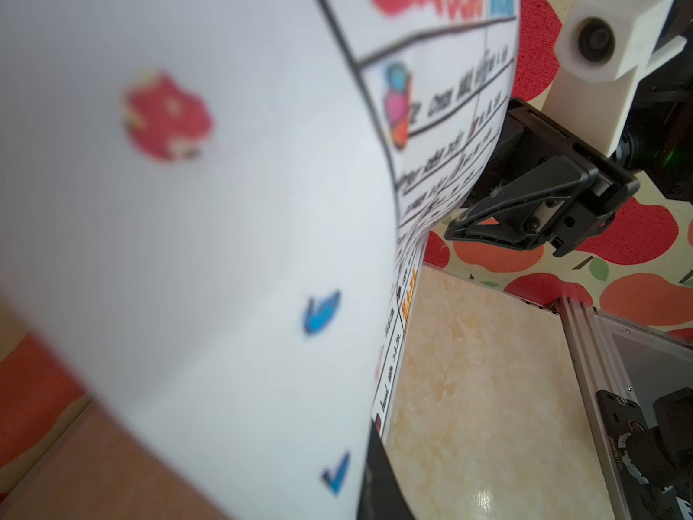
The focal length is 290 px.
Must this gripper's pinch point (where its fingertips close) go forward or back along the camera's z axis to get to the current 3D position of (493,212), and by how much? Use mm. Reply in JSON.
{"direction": "forward", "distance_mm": 75}

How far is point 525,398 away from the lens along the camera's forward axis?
1.642ft

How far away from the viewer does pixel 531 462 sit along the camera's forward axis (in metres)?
0.435

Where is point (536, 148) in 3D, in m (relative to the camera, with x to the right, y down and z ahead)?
(0.115, -0.063, 0.175)

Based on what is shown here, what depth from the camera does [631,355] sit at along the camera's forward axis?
60.8 cm

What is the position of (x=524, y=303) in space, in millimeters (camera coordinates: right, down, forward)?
(397, 92, 650)

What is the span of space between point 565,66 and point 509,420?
483 mm

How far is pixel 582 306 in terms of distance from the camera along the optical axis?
0.673 metres

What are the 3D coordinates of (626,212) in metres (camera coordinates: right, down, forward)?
(0.518, -0.082, 0.537)

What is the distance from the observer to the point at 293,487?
6.3 cm

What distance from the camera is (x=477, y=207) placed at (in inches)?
6.56

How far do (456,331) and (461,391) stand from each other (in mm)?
112

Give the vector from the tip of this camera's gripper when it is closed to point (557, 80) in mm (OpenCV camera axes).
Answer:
(132, -154, 84)

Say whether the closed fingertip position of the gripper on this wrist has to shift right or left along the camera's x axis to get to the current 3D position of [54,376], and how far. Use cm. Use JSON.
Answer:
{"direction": "left", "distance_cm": 34.4}

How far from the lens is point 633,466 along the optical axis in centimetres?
43.8

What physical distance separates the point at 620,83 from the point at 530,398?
0.499 m

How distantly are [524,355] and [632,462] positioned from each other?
0.613 ft

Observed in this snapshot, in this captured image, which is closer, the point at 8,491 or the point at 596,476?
the point at 8,491

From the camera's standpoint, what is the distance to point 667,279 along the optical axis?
0.592 metres

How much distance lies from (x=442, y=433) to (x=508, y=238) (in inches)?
13.99

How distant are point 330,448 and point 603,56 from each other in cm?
19.7

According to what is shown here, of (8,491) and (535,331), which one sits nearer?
(8,491)

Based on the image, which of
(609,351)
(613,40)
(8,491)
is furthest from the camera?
(609,351)

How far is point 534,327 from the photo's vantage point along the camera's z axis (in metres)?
0.611

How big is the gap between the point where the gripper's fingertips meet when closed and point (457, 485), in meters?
0.411

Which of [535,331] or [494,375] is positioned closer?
[494,375]

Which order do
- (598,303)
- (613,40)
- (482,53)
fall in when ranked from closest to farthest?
(482,53) → (613,40) → (598,303)
